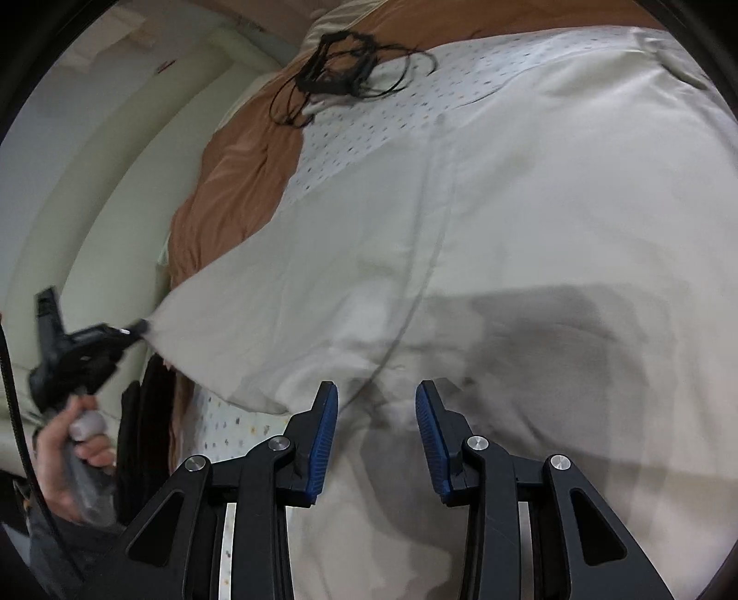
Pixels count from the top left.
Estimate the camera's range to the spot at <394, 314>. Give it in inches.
6.2
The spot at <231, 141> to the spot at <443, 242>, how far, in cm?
70.7
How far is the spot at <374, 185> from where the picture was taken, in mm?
248
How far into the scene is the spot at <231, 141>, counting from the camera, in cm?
56.7
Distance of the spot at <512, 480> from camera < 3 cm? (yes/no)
no
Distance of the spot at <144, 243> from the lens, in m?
0.683
